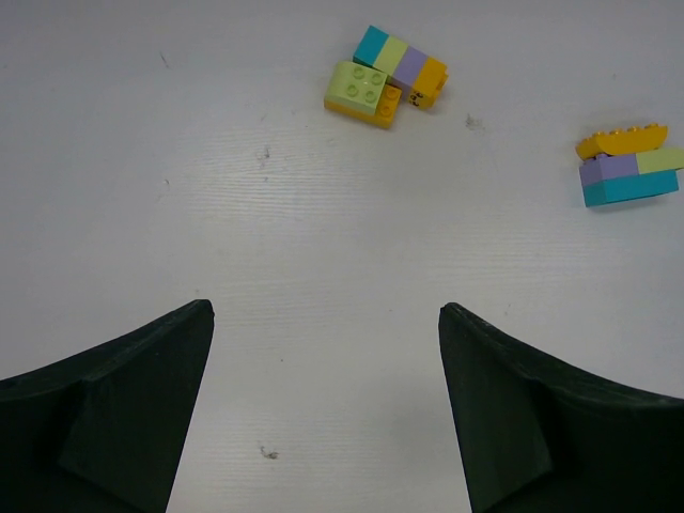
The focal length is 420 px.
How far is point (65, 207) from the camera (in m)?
0.386
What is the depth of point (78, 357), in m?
0.094
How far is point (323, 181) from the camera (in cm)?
38.5
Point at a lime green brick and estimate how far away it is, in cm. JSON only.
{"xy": [355, 88], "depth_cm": 34.4}
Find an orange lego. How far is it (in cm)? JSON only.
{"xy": [637, 139], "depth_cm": 35.2}
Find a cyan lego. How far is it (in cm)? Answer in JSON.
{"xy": [654, 184], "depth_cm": 35.2}
